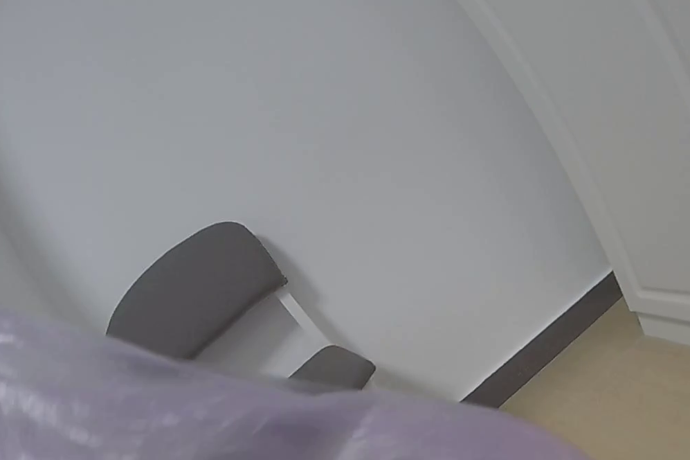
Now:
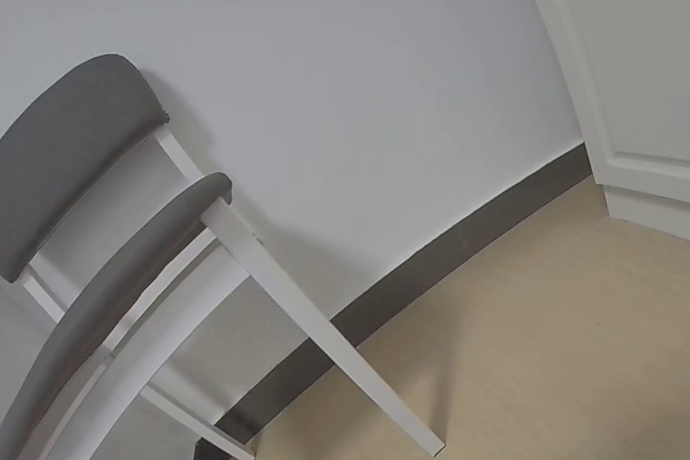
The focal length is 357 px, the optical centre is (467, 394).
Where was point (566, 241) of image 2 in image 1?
[609, 361]
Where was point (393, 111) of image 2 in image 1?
[460, 268]
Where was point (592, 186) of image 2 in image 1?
[626, 310]
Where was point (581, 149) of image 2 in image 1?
[612, 278]
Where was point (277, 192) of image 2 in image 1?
[373, 339]
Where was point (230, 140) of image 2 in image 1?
[335, 298]
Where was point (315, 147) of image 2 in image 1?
[402, 302]
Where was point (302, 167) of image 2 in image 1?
[392, 318]
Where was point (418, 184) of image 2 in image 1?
[484, 325]
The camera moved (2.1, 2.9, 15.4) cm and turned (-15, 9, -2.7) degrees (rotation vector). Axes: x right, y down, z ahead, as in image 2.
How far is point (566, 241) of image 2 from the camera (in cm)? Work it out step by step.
Match in image 1: (609, 361)
Lens distortion: too large to triangulate
Depth by eye ≈ 71.8 cm
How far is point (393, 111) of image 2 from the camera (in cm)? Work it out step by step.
Match in image 1: (460, 268)
Lens distortion: too large to triangulate
Depth by eye ≈ 57.7 cm
